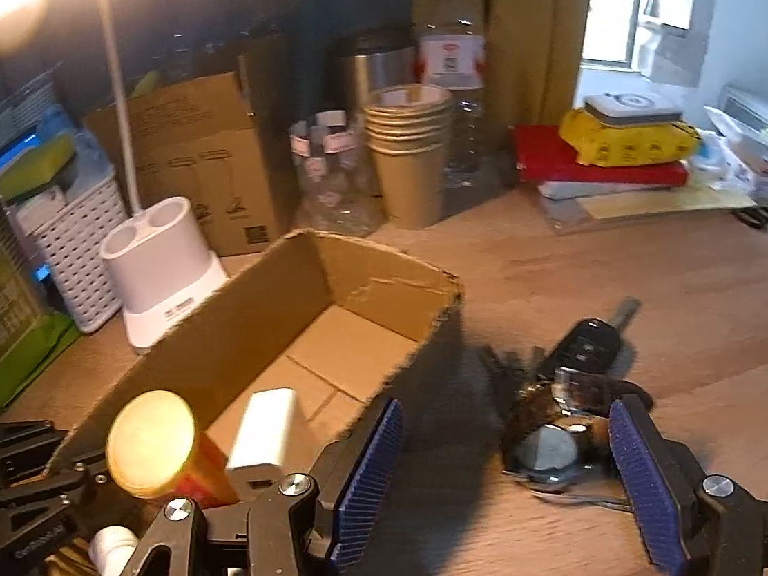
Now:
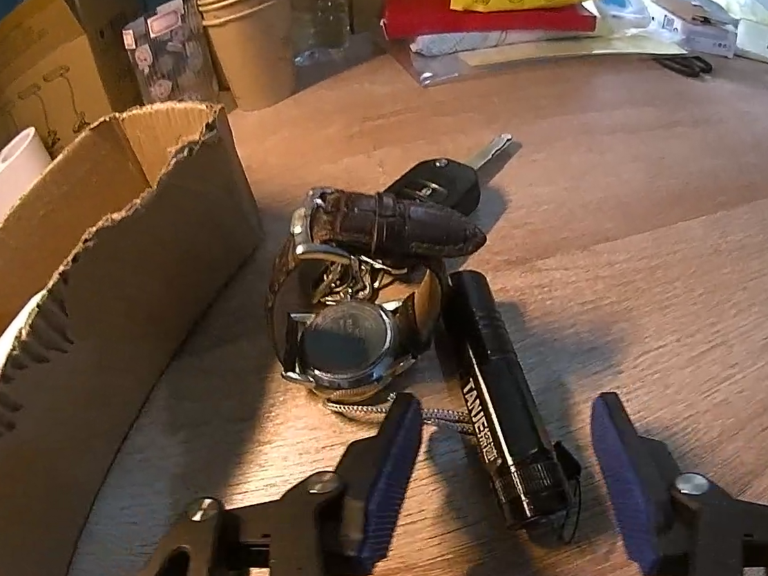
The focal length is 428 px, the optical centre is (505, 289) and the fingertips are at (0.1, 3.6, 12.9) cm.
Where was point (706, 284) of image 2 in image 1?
[764, 415]
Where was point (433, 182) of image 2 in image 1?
[591, 340]
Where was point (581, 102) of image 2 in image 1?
[679, 260]
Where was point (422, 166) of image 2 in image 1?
[580, 324]
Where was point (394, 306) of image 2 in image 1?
[578, 430]
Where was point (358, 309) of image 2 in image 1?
[553, 432]
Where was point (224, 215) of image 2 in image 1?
[449, 355]
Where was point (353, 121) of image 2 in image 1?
[506, 263]
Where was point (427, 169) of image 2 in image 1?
[584, 328]
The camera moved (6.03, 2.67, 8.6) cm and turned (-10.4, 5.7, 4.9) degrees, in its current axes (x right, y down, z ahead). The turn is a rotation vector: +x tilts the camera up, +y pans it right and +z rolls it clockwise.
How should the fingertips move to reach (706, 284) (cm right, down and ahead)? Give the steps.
Same point in image 1: (764, 415)
Lens distortion: too large to triangulate
Estimated depth ≈ 17.3 cm
Right of the camera ≈ 8.9 cm
Down from the camera ≈ -0.2 cm
Offset = (right, down, depth) − fingertips = (8.9, -0.2, 17.3) − (0.1, 3.6, 12.9) = (8.8, -3.8, 4.4) cm
Between the fingers? no
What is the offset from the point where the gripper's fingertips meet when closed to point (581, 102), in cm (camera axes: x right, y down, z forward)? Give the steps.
Same point in image 1: (679, 260)
Lens distortion: too large to triangulate
Estimated depth ≈ 26.6 cm
Right of the camera ≈ 5.1 cm
Down from the camera ≈ -12.7 cm
Offset = (right, down, depth) − fingertips = (5.1, -12.7, 26.6) − (0.1, 3.6, 12.9) = (5.0, -16.3, 13.7) cm
Between the fingers? no
